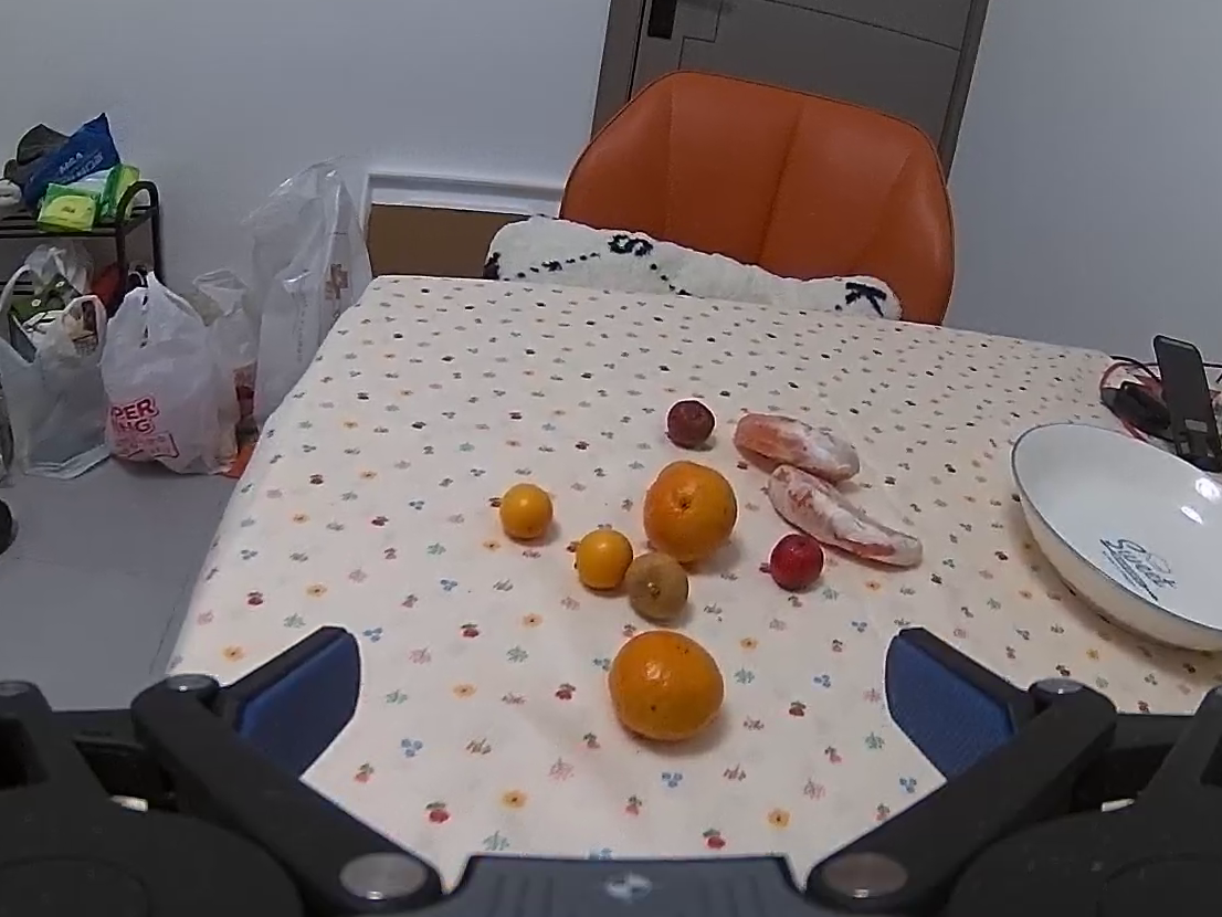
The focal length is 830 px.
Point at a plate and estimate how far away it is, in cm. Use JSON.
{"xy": [1140, 531], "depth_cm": 44.1}
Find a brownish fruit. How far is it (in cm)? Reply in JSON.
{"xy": [655, 581], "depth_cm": 32.7}
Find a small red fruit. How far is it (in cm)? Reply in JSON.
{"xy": [797, 561], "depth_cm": 36.1}
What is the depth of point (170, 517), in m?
1.420
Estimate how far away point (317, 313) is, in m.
1.582
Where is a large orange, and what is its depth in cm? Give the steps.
Pixel: (692, 512)
Edges: (648, 491), (732, 531)
Apparent size = √((732 - 648)² + (531 - 491)²) = 93 px
True size ≈ 4.1 cm
Distance from the camera = focal length × true size / apparent size = 830 × 4.1 / 93 = 36.6 cm
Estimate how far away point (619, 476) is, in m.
0.426
